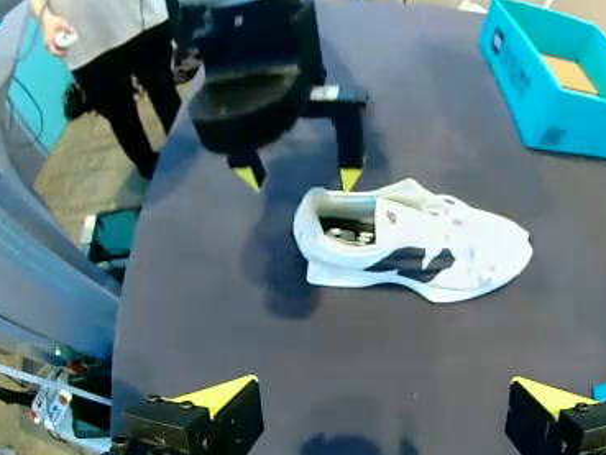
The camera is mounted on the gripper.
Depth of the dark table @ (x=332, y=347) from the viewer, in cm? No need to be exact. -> 38
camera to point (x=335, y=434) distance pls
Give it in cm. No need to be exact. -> 33
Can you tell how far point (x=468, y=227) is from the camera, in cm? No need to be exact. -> 35
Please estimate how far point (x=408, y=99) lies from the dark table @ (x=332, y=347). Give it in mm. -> 449
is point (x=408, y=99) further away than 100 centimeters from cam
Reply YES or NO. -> NO
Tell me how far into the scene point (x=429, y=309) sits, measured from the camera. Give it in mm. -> 388
